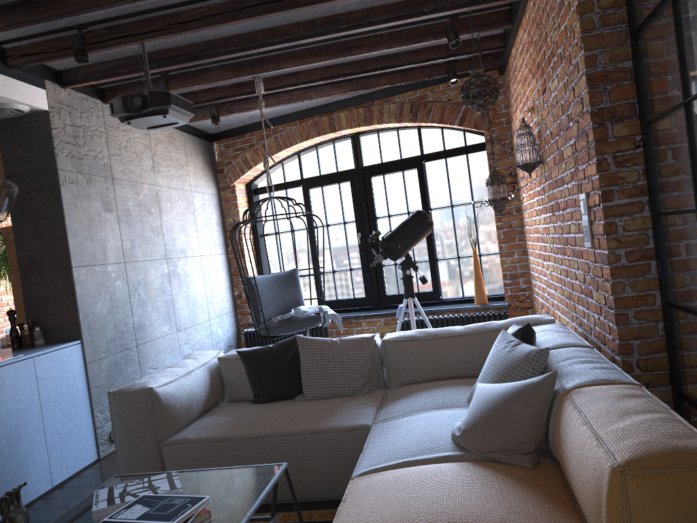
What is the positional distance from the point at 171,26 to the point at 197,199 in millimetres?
2933

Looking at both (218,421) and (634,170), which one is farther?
(218,421)

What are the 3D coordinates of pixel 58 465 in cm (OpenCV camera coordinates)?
(-180, 124, 375)

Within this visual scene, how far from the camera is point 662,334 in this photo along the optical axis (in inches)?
101

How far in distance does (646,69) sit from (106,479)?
3.67 metres

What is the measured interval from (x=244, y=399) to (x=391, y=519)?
6.85 ft

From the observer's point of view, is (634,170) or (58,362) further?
(58,362)

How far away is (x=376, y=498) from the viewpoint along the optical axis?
1.99 meters

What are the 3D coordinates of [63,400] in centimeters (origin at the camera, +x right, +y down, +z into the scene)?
(-183, 87, 388)

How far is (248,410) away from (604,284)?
6.45 ft

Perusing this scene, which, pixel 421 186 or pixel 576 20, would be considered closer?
pixel 576 20

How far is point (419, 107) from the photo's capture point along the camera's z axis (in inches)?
229

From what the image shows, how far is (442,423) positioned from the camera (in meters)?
2.58

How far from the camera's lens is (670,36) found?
2.14 meters

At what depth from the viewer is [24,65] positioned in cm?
374

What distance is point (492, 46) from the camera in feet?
15.5

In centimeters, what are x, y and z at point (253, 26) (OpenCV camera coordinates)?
(-62, -155, 393)

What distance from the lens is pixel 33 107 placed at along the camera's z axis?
13.1 ft

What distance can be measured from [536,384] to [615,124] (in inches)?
46.2

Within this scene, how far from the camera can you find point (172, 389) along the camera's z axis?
3256 millimetres

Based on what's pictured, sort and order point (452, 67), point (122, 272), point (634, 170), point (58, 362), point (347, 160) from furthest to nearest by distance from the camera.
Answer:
1. point (347, 160)
2. point (452, 67)
3. point (122, 272)
4. point (58, 362)
5. point (634, 170)

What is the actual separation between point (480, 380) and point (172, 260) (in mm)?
3673

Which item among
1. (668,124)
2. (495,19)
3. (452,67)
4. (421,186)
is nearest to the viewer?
(668,124)
